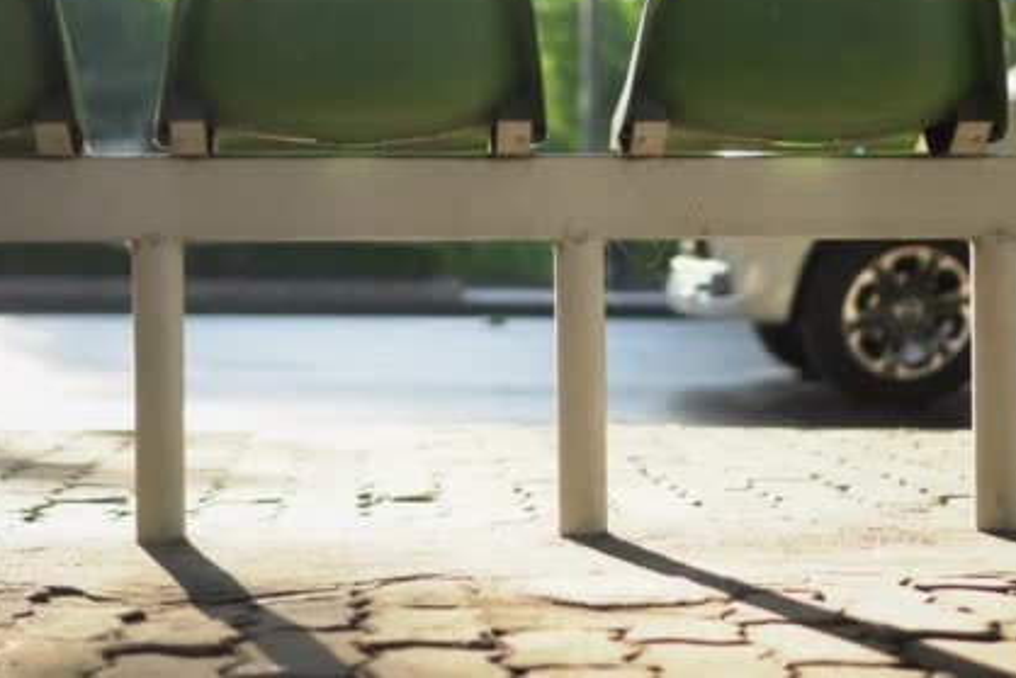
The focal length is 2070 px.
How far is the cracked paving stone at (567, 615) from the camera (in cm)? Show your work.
Endpoints: (484, 614), (633, 614)
Physical span: about 23.2 cm
Span in the image = 633 - 484 = 149 px
Distance from the camera = focal length * physical span / span in the image = 2070 * 23.2 / 149 = 322.3 cm
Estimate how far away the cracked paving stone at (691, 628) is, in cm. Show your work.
Endpoints: (626, 629), (740, 631)
Physical span: about 17.2 cm
Span in the image = sqrt((740 - 626)^2 + (631 - 629)^2) = 114 px
Distance from the camera = focal length * physical span / span in the image = 2070 * 17.2 / 114 = 312.3 cm
